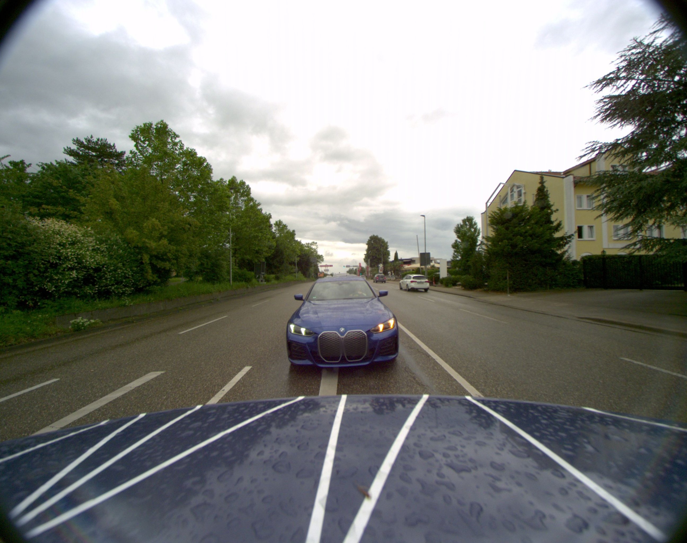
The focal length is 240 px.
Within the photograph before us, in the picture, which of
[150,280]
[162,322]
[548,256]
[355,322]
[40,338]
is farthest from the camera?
[548,256]

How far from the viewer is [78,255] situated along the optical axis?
814cm

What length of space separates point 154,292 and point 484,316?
55.7 ft

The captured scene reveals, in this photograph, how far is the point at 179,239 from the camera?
12.2 meters

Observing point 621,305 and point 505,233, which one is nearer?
point 621,305

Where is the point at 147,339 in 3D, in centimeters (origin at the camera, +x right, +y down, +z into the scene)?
(-577, 190, 705)

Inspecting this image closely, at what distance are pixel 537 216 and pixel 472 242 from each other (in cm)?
2618

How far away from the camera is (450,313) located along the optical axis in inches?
381

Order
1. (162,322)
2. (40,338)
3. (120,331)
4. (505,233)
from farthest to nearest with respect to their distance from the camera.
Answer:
1. (505,233)
2. (162,322)
3. (120,331)
4. (40,338)

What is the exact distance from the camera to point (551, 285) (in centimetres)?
1536

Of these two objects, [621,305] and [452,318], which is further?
[621,305]

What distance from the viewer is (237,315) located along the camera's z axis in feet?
35.5

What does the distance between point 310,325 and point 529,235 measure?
16.7 metres

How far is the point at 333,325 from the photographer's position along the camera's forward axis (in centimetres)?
375

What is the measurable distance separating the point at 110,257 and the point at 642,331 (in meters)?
17.7

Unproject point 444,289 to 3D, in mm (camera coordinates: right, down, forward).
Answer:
(9277, 1416, 22547)

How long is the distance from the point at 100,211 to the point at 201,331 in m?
8.15

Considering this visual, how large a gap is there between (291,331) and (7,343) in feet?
25.7

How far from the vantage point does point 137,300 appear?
428 inches

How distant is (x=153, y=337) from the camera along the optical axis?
729cm

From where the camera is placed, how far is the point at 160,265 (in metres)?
11.1

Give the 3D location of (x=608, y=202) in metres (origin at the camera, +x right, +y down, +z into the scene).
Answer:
(10.13, -2.76, 9.27)

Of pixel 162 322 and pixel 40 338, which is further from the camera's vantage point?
pixel 162 322
